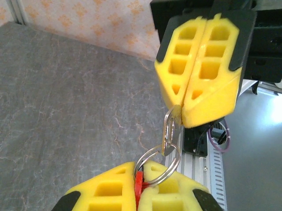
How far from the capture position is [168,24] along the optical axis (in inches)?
4.66

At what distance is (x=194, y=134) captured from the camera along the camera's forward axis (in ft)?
1.636

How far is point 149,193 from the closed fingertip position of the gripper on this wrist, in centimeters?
3.2

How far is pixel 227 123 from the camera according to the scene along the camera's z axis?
567 millimetres

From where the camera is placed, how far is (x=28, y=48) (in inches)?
24.32

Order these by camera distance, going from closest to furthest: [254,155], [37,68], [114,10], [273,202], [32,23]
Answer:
1. [273,202]
2. [254,155]
3. [37,68]
4. [114,10]
5. [32,23]

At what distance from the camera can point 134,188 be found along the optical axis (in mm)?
66

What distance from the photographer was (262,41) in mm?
121

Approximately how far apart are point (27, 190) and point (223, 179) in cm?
46.0

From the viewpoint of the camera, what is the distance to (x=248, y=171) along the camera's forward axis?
472 millimetres

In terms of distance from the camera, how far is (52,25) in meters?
0.740

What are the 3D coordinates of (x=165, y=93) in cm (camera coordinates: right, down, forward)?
(1.6, -0.8, 10.6)

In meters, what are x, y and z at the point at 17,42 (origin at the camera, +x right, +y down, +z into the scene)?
(-0.444, -0.235, 0.629)

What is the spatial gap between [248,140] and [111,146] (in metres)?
0.425

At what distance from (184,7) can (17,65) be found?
610 mm

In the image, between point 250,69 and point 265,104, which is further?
point 265,104

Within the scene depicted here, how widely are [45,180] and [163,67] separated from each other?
1.282ft

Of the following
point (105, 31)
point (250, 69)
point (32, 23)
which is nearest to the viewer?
point (250, 69)

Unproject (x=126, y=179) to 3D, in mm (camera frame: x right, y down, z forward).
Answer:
(-5, 30, 71)

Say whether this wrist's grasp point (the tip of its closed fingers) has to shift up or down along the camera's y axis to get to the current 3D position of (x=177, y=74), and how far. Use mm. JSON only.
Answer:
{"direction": "up", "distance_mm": 53}

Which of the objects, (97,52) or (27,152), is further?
(97,52)

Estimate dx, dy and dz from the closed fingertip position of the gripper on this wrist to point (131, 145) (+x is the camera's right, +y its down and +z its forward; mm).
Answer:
(-21, 71, 366)

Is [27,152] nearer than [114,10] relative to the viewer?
Yes

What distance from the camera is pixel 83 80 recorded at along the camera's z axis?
57.3 centimetres

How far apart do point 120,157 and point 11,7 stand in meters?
0.738

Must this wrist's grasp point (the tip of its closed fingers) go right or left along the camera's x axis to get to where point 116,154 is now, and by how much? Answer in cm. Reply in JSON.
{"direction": "left", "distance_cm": 5.7}

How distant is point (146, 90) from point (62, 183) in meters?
0.367
